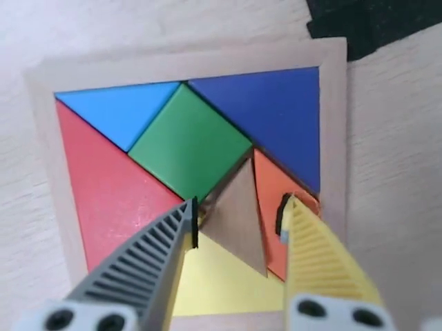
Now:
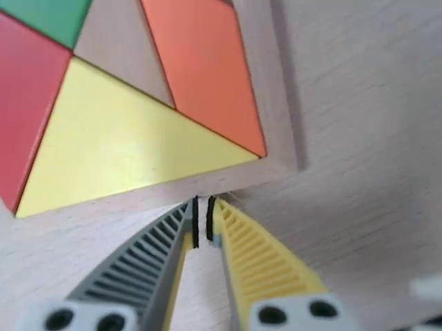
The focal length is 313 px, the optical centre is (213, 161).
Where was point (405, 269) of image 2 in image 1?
out of view
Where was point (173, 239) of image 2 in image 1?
on the gripper
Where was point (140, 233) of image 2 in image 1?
on the gripper
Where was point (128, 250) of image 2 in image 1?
on the gripper
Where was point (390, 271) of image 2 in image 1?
out of view
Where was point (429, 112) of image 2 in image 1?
out of view
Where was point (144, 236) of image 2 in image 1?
on the gripper
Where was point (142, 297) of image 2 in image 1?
on the gripper
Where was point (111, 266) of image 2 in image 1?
on the gripper
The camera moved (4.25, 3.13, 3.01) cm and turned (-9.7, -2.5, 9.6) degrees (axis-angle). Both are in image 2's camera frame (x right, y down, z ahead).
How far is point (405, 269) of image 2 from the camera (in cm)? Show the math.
In image 1: out of view, so can't triangulate
Depth ≈ 14.1 cm
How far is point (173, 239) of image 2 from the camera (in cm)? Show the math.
In image 1: it moves with the camera, so can't triangulate
Depth ≈ 10.1 cm
